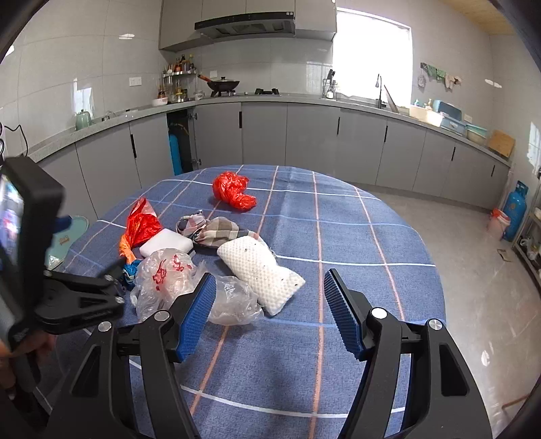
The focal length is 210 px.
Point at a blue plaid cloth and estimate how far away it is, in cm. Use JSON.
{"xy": [282, 375], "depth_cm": 13.6}
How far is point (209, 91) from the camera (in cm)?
186.3
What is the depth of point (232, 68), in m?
1.796
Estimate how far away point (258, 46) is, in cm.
163.5
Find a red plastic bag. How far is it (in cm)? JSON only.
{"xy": [228, 186], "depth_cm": 35.2}
